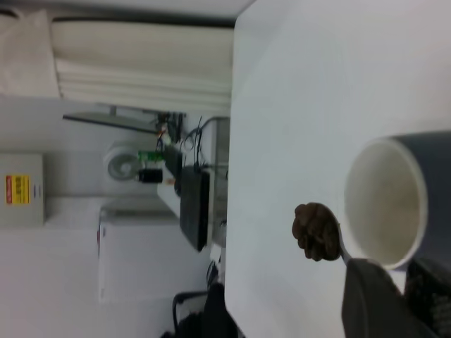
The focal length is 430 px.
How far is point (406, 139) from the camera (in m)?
0.244
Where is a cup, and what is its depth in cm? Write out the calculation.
Location: (398, 182)
Endpoints: (397, 136), (397, 269)
Span in pixels = 269 - 136 = 133 px
True span: about 7.4 cm
Depth = focal length * true span / span in pixels = 430 * 7.4 / 133 = 23.9 cm
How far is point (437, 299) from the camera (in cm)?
10.9
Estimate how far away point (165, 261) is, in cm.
268.8
